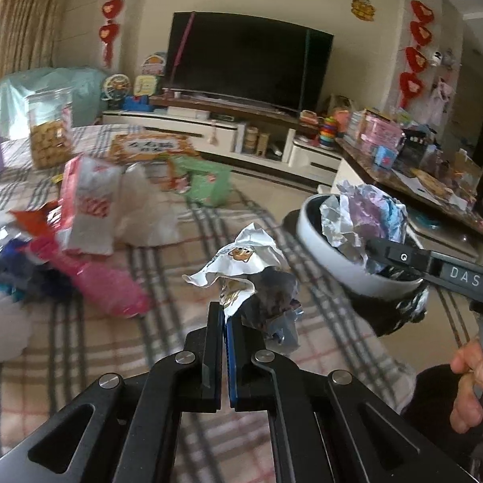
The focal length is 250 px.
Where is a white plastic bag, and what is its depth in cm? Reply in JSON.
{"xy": [143, 207], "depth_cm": 21.9}
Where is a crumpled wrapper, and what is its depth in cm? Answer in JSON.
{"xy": [247, 259], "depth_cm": 12.2}
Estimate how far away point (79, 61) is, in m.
1.642
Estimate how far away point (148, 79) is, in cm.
161.6
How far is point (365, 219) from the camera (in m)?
0.179
